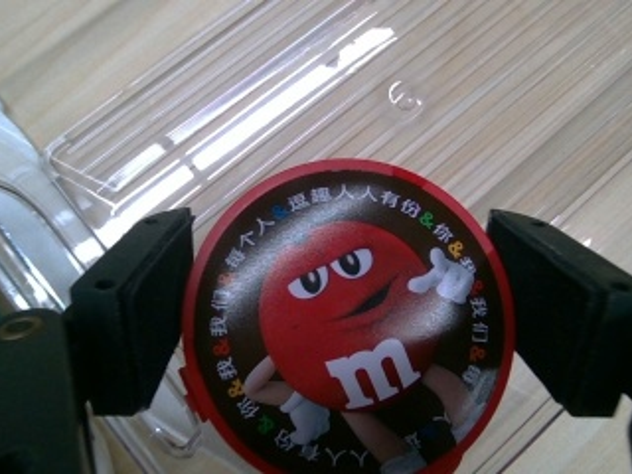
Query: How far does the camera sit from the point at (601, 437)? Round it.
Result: 16 cm from the camera.
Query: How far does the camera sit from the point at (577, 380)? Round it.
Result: 7 cm from the camera.
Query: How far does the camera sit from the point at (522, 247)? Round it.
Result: 9 cm from the camera.
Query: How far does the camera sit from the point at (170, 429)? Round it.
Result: 15 cm from the camera.
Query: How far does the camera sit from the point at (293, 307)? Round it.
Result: 7 cm from the camera.
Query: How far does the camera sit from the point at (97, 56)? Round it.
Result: 17 cm from the camera.
